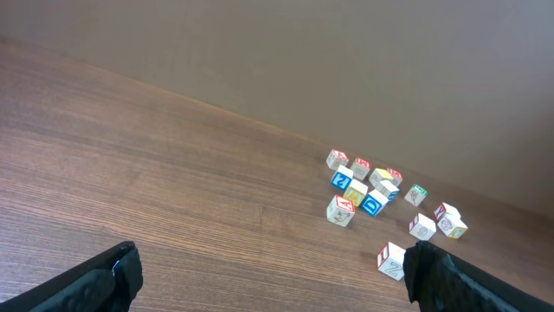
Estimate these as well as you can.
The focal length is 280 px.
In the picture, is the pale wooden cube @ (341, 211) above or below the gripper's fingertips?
In the picture, the pale wooden cube @ (341, 211) is above the gripper's fingertips.
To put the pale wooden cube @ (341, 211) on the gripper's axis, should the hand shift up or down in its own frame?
Shift down.
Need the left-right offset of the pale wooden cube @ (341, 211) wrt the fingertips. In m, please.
It comes to 0.092 metres right.
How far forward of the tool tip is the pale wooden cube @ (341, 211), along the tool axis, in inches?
Still 10.4 inches.
